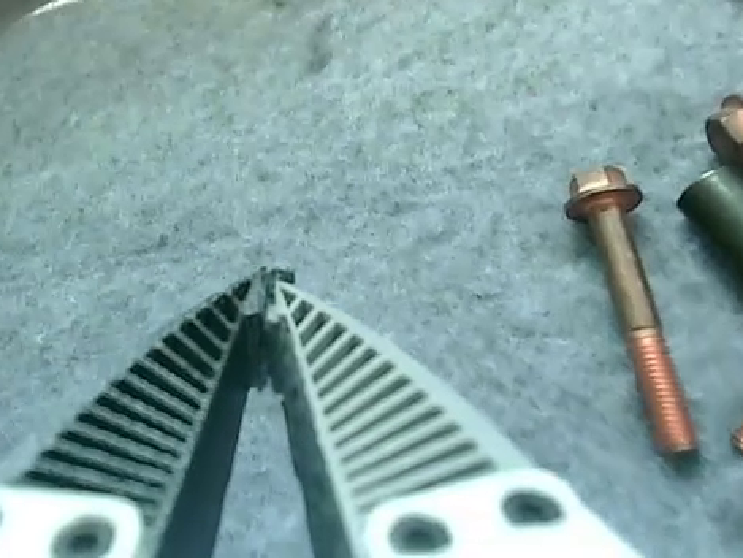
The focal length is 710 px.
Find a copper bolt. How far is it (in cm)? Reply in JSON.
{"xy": [602, 194], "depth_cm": 19.8}
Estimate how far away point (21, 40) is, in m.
0.390
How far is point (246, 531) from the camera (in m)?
0.208
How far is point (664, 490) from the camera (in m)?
0.172
